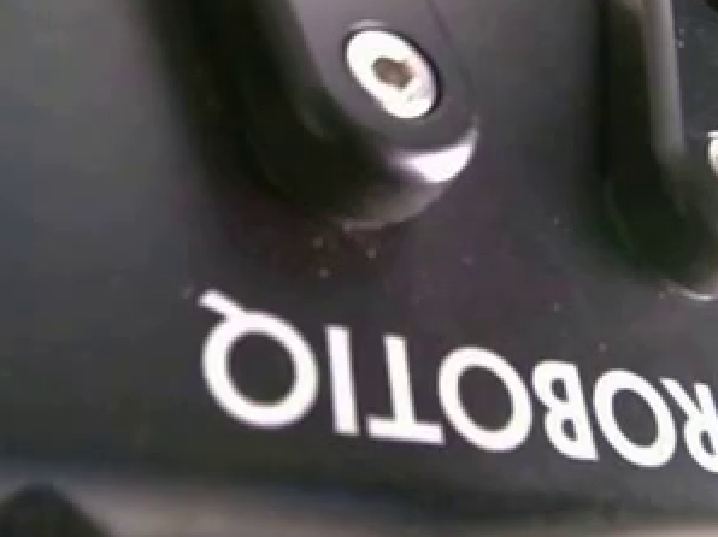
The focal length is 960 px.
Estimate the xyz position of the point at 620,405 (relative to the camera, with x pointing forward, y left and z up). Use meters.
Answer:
(0.082, -0.022, -0.011)

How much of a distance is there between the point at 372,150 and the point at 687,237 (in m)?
0.03

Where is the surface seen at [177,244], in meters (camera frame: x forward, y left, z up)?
(0.070, 0.013, 0.002)

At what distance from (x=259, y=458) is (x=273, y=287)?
0.042ft

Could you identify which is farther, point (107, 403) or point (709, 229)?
point (709, 229)

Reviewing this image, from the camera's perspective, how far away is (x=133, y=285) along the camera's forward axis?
6.7 centimetres

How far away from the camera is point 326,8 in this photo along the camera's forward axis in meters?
0.08

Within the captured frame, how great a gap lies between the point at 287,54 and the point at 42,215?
0.02 m

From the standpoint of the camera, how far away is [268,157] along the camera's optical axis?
0.244 feet

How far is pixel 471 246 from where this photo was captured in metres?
0.08

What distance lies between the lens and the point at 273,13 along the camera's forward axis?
74 millimetres

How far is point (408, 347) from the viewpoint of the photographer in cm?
7.5

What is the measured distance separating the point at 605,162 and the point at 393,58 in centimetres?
2.9

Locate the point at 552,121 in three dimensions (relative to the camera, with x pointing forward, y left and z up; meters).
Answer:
(0.094, -0.019, 0.015)

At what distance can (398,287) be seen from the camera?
0.252 ft

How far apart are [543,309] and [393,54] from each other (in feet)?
0.08

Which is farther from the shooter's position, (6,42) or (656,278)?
(656,278)

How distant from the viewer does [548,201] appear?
8.9 centimetres

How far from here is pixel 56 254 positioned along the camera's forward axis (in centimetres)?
6.5
